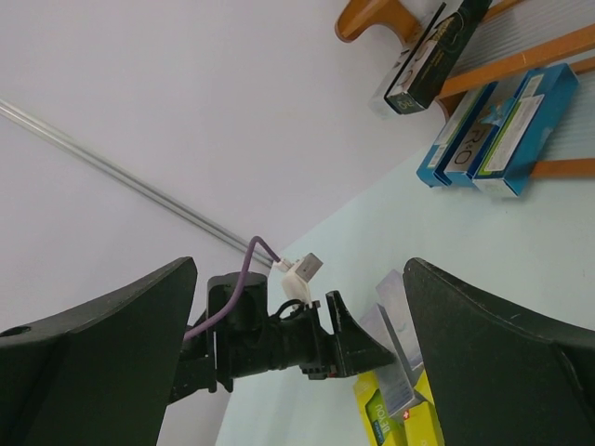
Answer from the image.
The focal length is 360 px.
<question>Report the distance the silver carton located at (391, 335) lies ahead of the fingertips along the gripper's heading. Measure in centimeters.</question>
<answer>12.1cm.</answer>
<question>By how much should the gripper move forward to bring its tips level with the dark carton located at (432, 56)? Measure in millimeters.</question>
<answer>391mm.</answer>
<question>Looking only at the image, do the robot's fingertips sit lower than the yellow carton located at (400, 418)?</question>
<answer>No.</answer>
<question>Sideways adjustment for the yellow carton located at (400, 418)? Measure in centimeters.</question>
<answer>Right by 9.8cm.</answer>
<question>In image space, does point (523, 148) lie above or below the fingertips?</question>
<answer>Above.</answer>
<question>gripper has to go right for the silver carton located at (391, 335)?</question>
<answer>Yes.</answer>
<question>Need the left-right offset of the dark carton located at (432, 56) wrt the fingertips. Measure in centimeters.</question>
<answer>Right by 15.2cm.</answer>
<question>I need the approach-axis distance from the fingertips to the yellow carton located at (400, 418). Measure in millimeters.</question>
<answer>18mm.</answer>
